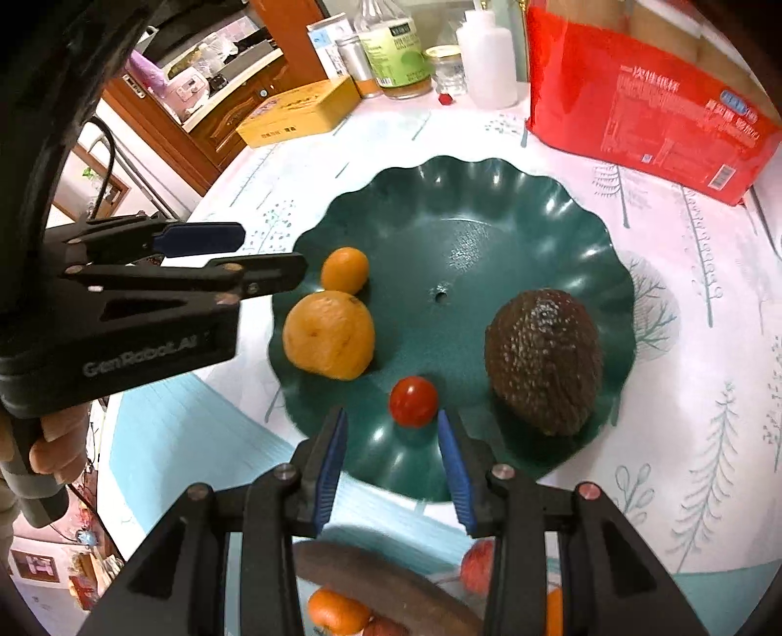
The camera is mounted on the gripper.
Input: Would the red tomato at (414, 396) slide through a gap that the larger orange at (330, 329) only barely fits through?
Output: Yes.
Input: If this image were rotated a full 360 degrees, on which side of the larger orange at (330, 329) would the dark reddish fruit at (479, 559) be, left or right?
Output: Right.
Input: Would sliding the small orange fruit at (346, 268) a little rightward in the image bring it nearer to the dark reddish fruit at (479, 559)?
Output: Yes.
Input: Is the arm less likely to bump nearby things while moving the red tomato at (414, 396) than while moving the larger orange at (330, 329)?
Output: Yes.
